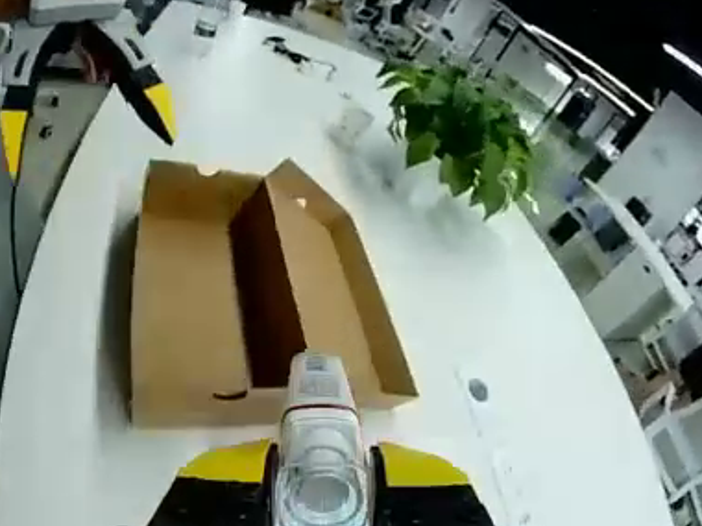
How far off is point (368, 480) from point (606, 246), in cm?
480.2 centimetres
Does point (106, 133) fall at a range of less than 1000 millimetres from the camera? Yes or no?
Yes
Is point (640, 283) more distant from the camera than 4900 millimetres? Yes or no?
No
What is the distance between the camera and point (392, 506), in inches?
2.9 inches
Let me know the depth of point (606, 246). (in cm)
385.6 centimetres
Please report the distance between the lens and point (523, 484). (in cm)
45.9 centimetres
